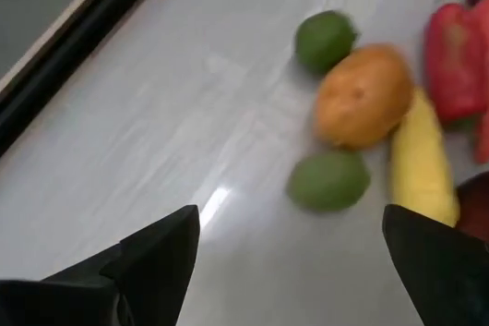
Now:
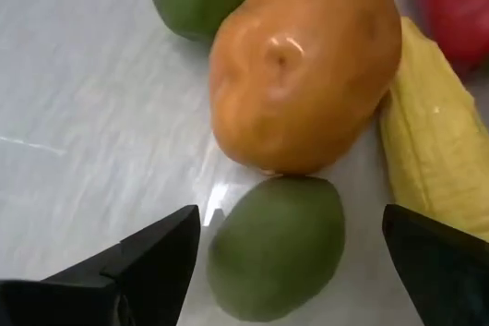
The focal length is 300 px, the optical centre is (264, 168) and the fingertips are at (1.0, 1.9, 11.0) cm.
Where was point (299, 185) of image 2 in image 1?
[346, 153]
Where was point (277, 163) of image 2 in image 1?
[344, 139]
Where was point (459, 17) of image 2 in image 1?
[444, 96]
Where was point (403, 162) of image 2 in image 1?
[399, 158]
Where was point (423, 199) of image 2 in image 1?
[403, 178]
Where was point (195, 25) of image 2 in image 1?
[314, 64]
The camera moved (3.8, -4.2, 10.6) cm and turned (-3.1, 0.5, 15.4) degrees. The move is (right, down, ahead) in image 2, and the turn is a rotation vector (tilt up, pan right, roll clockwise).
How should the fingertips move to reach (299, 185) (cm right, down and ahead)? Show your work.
Match in image 1: (346, 153)
Lens distortion: small
Corrected for the turn = (346, 153) rotated by (3.1, -0.5, -15.4) degrees = (335, 116)
Parallax in y = 116 - 185 = -69 px
Pixels from centre = 116 - 168 = -52 px
Depth = (focal length * move down - pixels from centre * move ahead) / parallax = (300 * (-4.2) - (-52) * 10.6) / (-69) = (-1260 - (-551.2)) / (-69) = -708.8 / (-69) = 10.3 cm
Right of the camera = (x - centre x) * depth / focal length = (299 - 264) * 10.3 / 300 = 1.2 cm
Down from the camera = (y - centre y) * depth / focal length = (185 - 168) * 10.3 / 300 = 0.6 cm
From the fingertips = (right, down, depth) - fingertips = (1.2, 0.6, 10.3) - (1.0, 1.9, 11.0) = (0.2, -1.3, -0.7) cm
Between the fingers? maybe
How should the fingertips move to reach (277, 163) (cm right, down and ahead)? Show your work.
Match in image 1: (344, 139)
Lens distortion: small
Corrected for the turn = (344, 139) rotated by (3.1, -0.5, -15.4) degrees = (329, 103)
Parallax in y = 103 - 163 = -60 px
Pixels from centre = 103 - 168 = -65 px
Depth = (focal length * move down - pixels from centre * move ahead) / parallax = (300 * (-4.2) - (-65) * 10.6) / (-60) = (-1260 - (-689)) / (-60) = -571 / (-60) = 9.5 cm
Right of the camera = (x - centre x) * depth / focal length = (277 - 264) * 9.5 / 300 = 0.4 cm
Down from the camera = (y - centre y) * depth / focal length = (163 - 168) * 9.5 / 300 = -0.2 cm
From the fingertips = (right, down, depth) - fingertips = (0.4, -0.2, 9.5) - (1.0, 1.9, 11.0) = (-0.6, -2.1, -1.5) cm
Between the fingers? no
